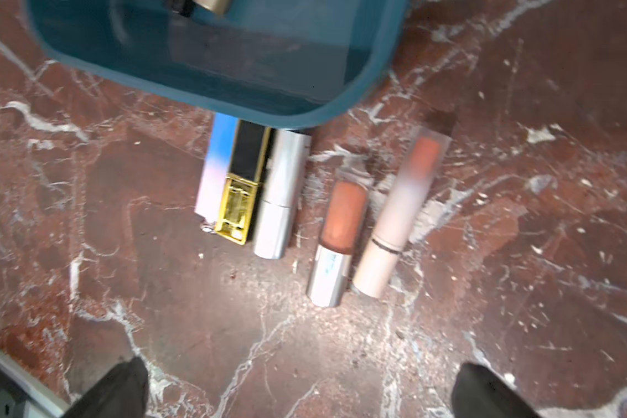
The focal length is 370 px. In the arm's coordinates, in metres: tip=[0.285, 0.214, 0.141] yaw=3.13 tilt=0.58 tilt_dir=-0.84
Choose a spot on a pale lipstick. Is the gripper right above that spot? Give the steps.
Pale lipstick: at (393, 210)
Going straight down, the gripper lands at: (388, 256)
Error right in the picture ≈ 0.002 m
Error up in the picture ≈ 0.024 m
Picture right, in the arm's axes = (cos(yaw), sin(yaw)) = (cos(3.13), sin(3.13)) = (-1.000, 0.012)
Picture up, in the arm's axes = (-sin(yaw), cos(yaw)) = (-0.012, -1.000)
Move = error right · picture right + error up · picture up = 0.002 · (-1.000, 0.012) + 0.024 · (-0.012, -1.000) = (-0.002, -0.024) m
Target = tip + move = (0.285, 0.214) + (-0.002, -0.024) = (0.283, 0.190) m
Length of the move = √((-0.002)² + (-0.024)²) = 0.024 m
Lined up (within 0.02 m)? 0.024 ≥ 0.02, so no
